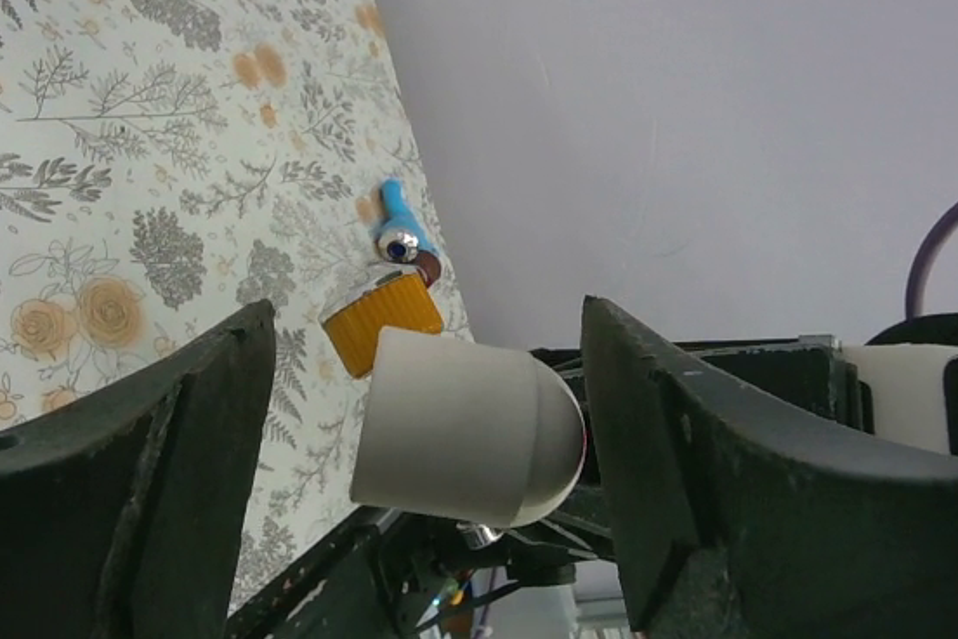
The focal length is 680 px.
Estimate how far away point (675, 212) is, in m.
0.78
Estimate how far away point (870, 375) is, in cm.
19.4
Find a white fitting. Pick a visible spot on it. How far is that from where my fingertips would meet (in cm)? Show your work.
Where the fingertips would meet: at (428, 321), depth ~ 14.9 cm
White fitting: at (471, 429), depth ~ 12.3 cm
Ahead = object depth - fingertip depth = 12.3 - 14.9 = -2.6 cm
Right of the fingertips ~ 0.8 cm
Down from the fingertips ~ 1.6 cm
Total distance = sqrt(ahead**2 + right**2 + down**2) = sqrt((-2.6)**2 + 0.8**2 + 1.6**2) = 3.2 cm
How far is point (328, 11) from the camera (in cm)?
71.1
